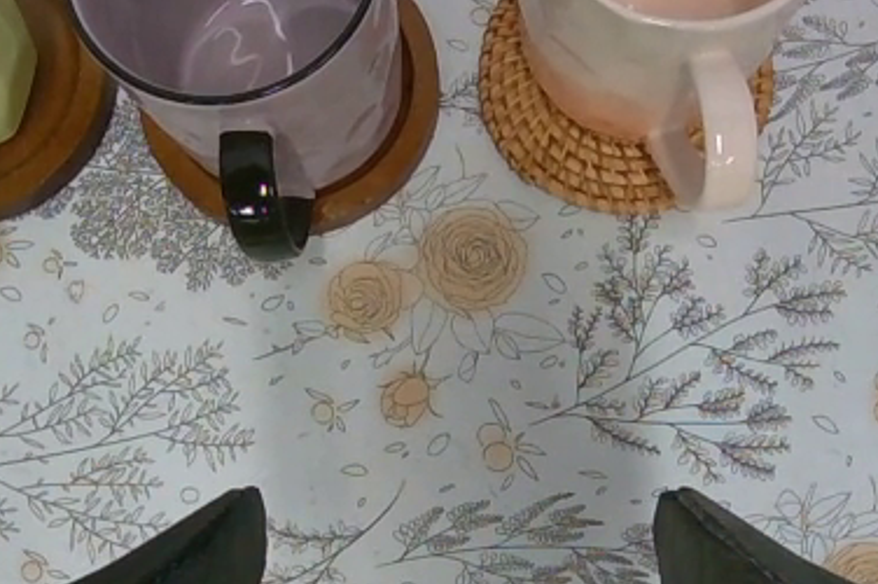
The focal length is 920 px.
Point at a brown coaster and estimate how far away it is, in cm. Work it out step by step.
Pixel: (608, 176)
Opposite edges: (483, 45), (626, 214)
Size in the image = √((626 - 483)² + (214 - 45)²) = 221 px
Physical size ≈ 8.2 cm
Depth = focal length · physical size / size in the image = 920 · 8.2 / 221 = 34.1 cm
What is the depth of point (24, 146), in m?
0.328
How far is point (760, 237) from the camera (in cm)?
32.7
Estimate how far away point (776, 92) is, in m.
0.333
